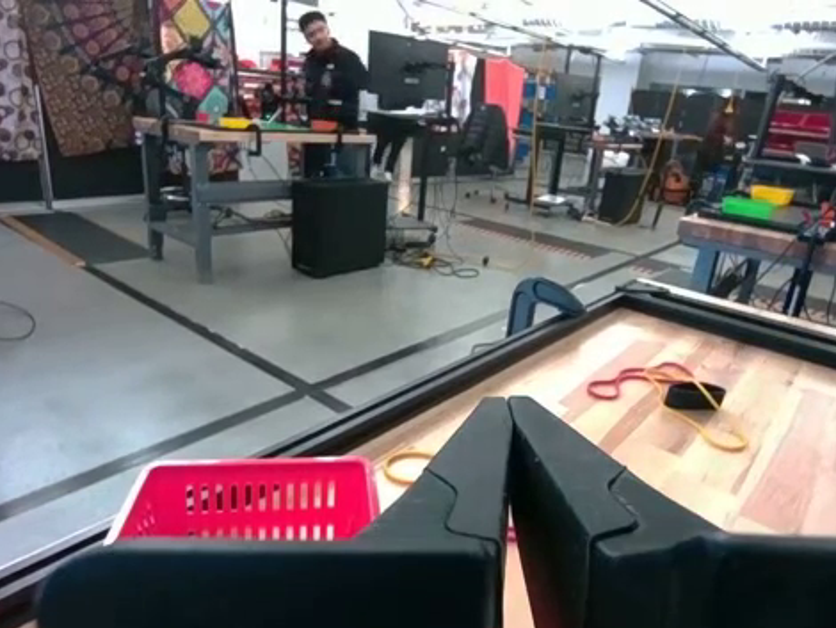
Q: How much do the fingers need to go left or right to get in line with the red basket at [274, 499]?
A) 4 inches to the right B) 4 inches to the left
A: B)
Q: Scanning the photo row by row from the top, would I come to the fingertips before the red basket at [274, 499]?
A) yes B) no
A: A)
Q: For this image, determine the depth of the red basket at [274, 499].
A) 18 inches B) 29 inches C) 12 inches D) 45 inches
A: C)
